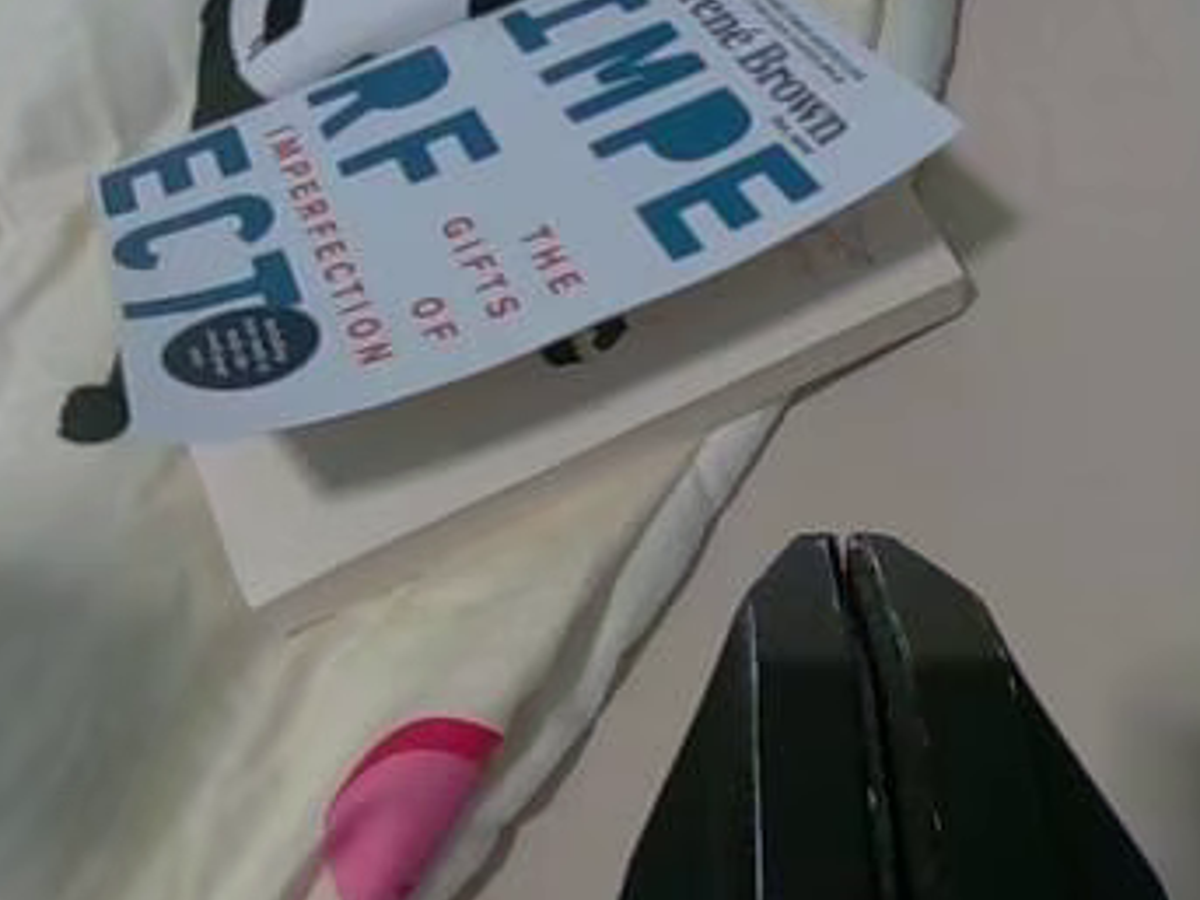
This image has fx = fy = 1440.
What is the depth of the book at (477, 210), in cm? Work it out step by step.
True size ≈ 19.6 cm
Edge pixels: (122, 352), (870, 55)
Size in the image = √((870 − 122)² + (352 − 55)²) = 805 px
Distance from the camera = focal length × true size ÷ size in the image = 1440 × 19.6 ÷ 805 = 35.1 cm
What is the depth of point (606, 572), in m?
0.347
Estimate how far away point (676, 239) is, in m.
0.341
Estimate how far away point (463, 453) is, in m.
0.353
